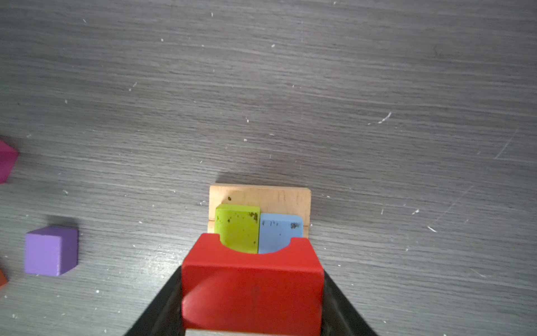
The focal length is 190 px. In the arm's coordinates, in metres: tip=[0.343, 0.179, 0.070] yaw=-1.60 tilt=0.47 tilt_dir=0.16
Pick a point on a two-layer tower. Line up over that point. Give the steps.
Two-layer tower: pixel (261, 196)
Spot straight below the gripper: (256, 276)
Offset right in the picture: about 0.000 m
Offset up in the picture: about 0.032 m
Picture right, in the arm's axes = (cos(yaw), sin(yaw)) = (cos(-1.60), sin(-1.60)) = (-0.029, -1.000)
Picture up, in the arm's axes = (-sin(yaw), cos(yaw)) = (1.000, -0.029)
Move = offset right * picture right + offset up * picture up = 0.000 * (-0.029, -1.000) + 0.032 * (1.000, -0.029) = (0.032, -0.001) m
Target = tip + move = (0.343, 0.179) + (0.032, -0.001) = (0.375, 0.178) m
Length of the move = sqrt(0.032^2 + (-0.001)^2) = 0.032 m
Lined up already (within 0.02 m)? 0.032 >= 0.02, so no
